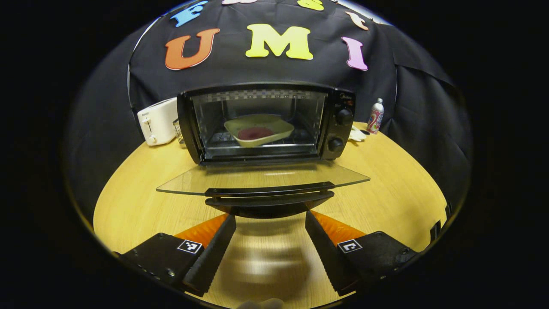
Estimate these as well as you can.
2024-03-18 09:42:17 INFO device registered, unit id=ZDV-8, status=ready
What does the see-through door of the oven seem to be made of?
Glass
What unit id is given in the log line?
ZDV-8
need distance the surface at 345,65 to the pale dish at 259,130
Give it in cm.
66.0 cm
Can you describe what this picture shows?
A gripper faces an open black toaster oven with a pale dish inside, set on a wooden table in front of a dark cloth with colorful letters on it.
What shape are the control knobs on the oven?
Round
